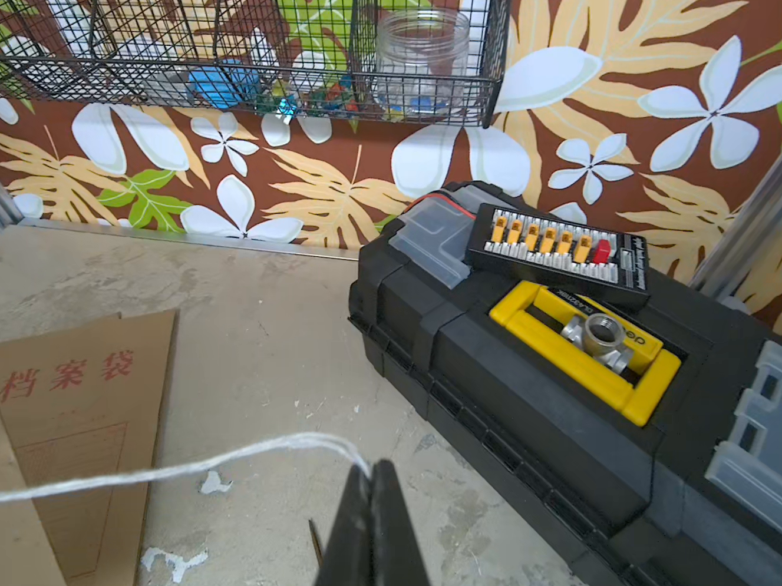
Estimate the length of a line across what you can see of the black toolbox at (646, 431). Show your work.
True span: about 24.2 cm
Edge pixels: (541, 535), (758, 321)
Span in the image = sqrt((758 - 541)^2 + (535 - 321)^2) = 305 px
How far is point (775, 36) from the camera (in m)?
0.390
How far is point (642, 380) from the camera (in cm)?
27.8
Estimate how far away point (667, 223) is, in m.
0.543
